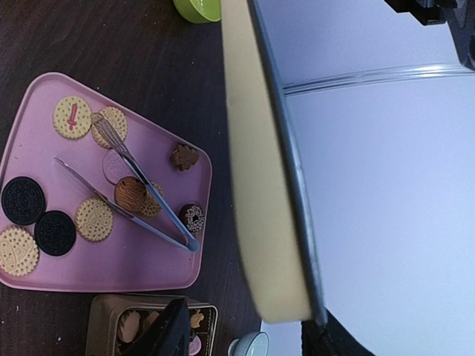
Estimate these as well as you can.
### To measure how far the tan cookie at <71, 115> is from the gripper, holding the tape's zero end at the gripper, which way would the tape run as seen from the camera, right or left?
Left

### If this photo were cropped to just its right half, would most of the pink tray at <132, 259> survive the crop?
No

### Would shifting the gripper to the right, as the camera sees it, shrink its sideways misalignment with the tan cookie?
No

